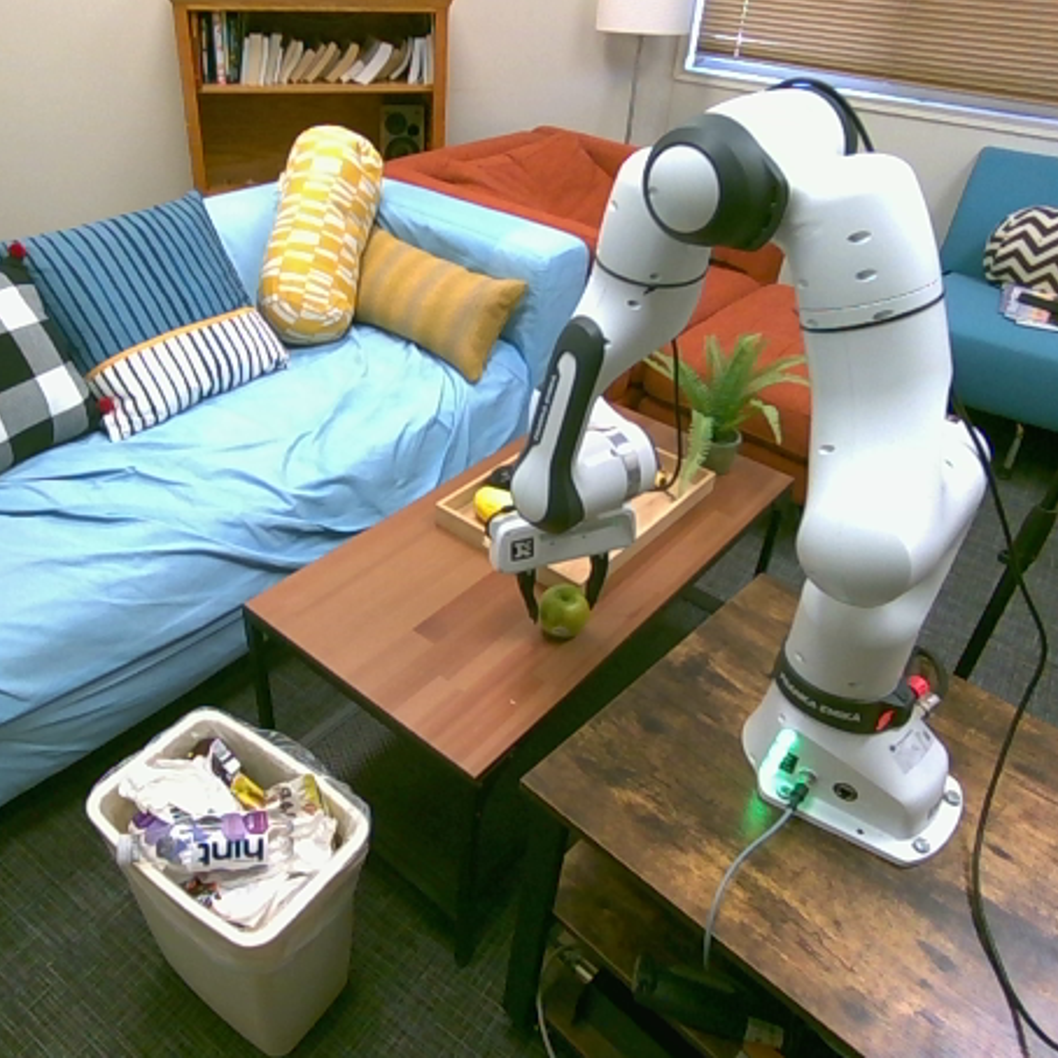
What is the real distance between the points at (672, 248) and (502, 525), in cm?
43.6
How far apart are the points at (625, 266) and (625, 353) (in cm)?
8.4
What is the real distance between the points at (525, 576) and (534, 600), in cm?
4.3
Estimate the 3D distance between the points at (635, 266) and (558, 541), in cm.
42.3
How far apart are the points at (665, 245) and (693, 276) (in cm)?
4.5
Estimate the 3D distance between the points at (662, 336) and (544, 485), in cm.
20.2
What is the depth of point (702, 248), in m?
0.881
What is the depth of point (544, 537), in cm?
120.7
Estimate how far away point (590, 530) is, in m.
1.221
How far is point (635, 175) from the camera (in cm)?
87.1
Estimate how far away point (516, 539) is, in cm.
119.5
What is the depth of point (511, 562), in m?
1.210
